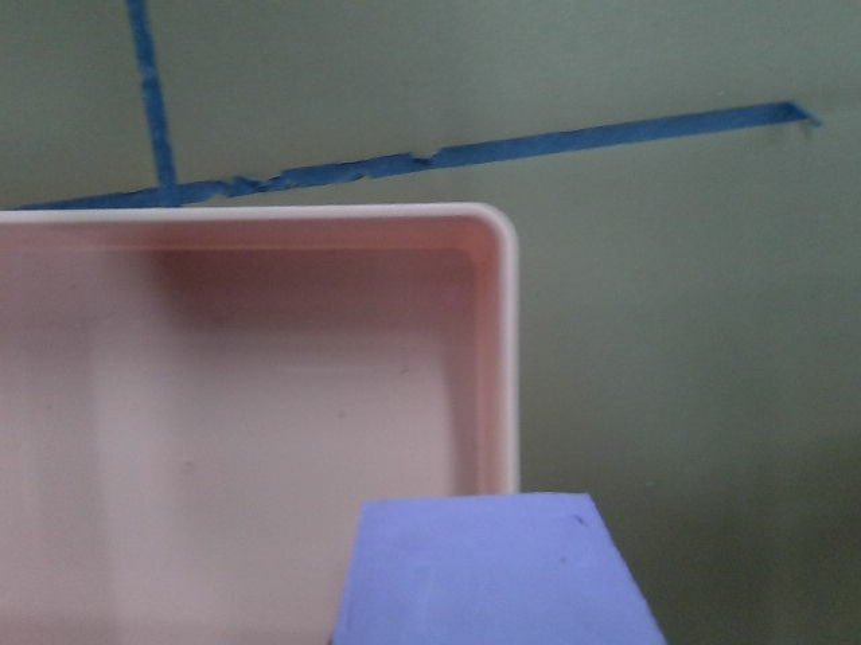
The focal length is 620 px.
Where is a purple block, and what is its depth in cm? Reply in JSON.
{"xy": [572, 581], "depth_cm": 13.2}
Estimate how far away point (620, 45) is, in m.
0.30
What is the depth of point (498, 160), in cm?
30.6
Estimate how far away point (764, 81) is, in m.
0.30
